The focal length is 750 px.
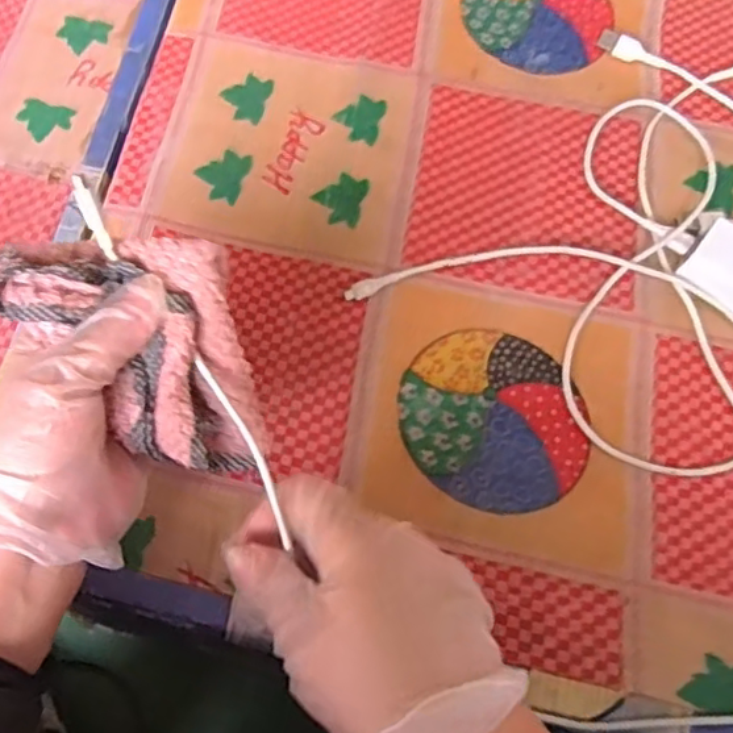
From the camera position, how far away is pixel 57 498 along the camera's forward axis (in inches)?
11.16

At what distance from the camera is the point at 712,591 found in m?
0.435

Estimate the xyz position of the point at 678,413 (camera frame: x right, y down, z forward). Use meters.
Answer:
(0.174, 0.028, 0.474)

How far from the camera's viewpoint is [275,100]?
0.525 metres

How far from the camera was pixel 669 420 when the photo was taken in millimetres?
472

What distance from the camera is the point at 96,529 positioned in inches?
11.93

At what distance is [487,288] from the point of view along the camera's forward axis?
1.608ft

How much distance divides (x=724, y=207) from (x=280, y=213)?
0.288 meters

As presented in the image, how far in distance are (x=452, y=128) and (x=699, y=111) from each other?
172mm

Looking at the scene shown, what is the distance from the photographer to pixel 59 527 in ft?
0.956

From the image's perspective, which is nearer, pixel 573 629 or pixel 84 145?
pixel 573 629

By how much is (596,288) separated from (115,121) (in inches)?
13.21

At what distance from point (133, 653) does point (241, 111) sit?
0.617 m

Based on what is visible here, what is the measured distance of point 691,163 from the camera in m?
0.545

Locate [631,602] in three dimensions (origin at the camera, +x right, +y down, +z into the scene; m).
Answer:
(0.134, 0.126, 0.427)

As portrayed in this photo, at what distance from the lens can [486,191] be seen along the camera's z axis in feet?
1.709

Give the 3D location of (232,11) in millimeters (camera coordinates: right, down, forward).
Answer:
(-104, -262, 552)

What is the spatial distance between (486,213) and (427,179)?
0.147ft

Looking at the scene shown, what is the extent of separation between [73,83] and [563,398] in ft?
1.287
